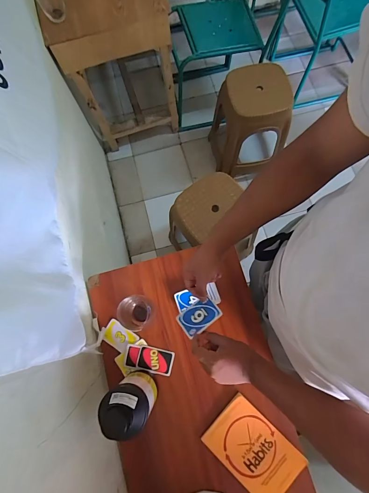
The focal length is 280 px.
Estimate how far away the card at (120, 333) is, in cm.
70.1
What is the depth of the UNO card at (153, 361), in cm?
68.9
